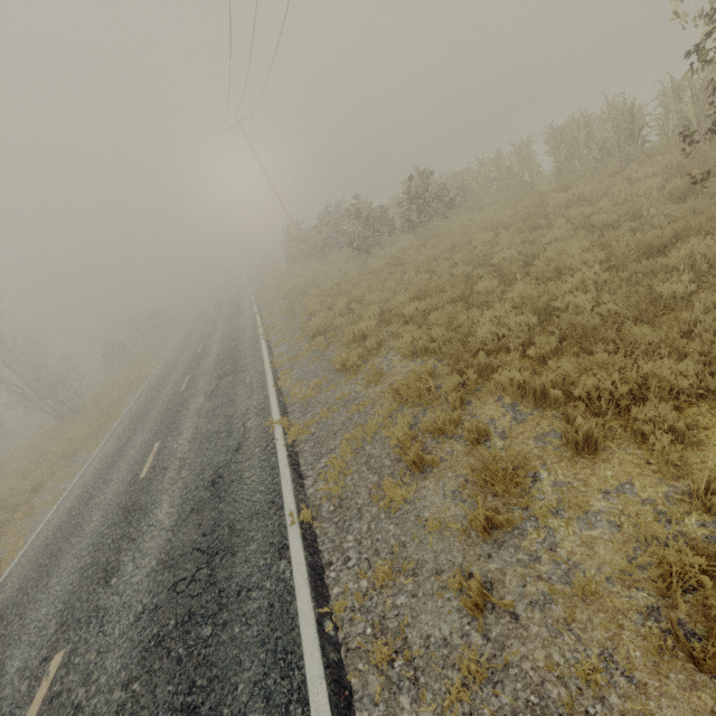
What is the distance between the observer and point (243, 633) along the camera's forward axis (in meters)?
3.89

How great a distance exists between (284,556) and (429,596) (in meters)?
1.96

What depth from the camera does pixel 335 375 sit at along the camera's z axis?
29.0 ft

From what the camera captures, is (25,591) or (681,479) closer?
(681,479)

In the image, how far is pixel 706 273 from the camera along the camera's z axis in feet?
17.5

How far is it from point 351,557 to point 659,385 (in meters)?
4.01

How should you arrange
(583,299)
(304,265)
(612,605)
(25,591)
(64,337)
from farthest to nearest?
(64,337), (304,265), (25,591), (583,299), (612,605)

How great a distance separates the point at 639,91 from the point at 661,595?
32.6m

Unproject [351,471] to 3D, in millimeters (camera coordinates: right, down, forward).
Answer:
(-95, 1747, 5508)

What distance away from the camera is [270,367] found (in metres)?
11.4

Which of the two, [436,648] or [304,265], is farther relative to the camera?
[304,265]

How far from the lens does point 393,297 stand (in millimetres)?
10234

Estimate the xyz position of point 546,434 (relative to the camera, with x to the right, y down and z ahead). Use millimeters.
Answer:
(2310, 939, 4387)

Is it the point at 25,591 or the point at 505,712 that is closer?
the point at 505,712

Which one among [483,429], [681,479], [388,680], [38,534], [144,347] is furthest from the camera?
[144,347]

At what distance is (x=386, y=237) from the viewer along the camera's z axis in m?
19.8

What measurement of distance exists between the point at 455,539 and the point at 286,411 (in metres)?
5.33

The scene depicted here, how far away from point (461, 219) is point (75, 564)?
15646 mm

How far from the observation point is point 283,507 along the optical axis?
538 cm

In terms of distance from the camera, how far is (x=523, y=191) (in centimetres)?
1380
